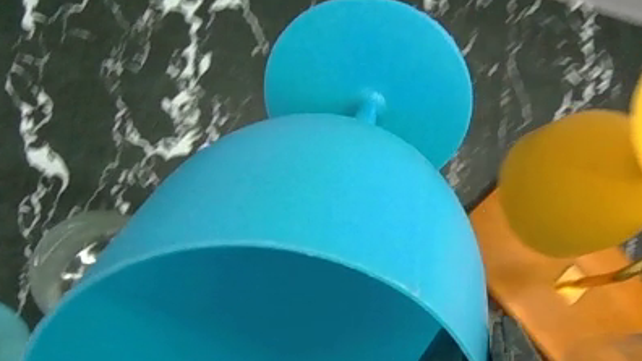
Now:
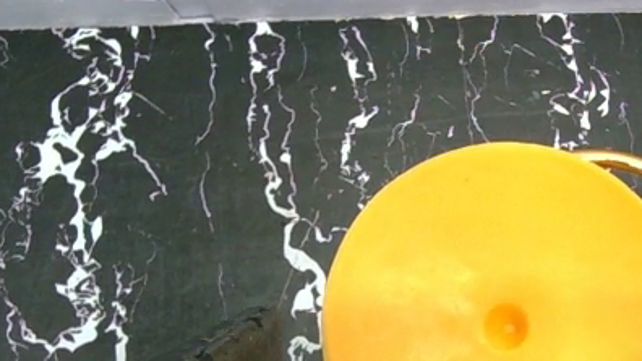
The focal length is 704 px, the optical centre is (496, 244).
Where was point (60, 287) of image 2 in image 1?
[166, 103]
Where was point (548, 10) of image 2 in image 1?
[577, 2]
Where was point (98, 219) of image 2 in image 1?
[207, 55]
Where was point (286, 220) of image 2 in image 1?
hidden
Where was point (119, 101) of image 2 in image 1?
out of view
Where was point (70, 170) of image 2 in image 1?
[190, 8]
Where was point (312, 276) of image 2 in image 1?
hidden
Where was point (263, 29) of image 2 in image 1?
out of view
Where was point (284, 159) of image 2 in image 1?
hidden
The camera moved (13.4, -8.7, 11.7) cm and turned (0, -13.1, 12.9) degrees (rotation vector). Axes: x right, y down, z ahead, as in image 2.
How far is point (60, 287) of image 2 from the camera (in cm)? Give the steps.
In image 1: (166, 103)
Lens distortion: small
Corrected for the turn = (166, 103) rotated by (0, 13.1, -12.9) degrees = (324, 168)
Disparity in x = 324 - 60 = 264 px
Pixels from centre = 324 - 496 = -172 px
Depth = (focal length × move right - pixels from centre × move ahead) / disparity = (704 × 13.4 - (-172) × 11.7) / 264 = (9433.6 - (-2012.4)) / 264 = 11446 / 264 = 43.4 cm
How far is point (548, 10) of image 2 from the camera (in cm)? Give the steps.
In image 1: (577, 2)
Lens distortion: small
Corrected for the turn = (577, 2) rotated by (0, 13.1, -12.9) degrees = (686, -40)
Disparity in x = 686 - 548 = 138 px
Pixels from centre = 686 - 496 = 190 px
Depth = (focal length × move right - pixels from centre × move ahead) / disparity = (704 × 13.4 - 190 × 11.7) / 138 = (9433.6 - 2223) / 138 = 7210.6 / 138 = 52.3 cm
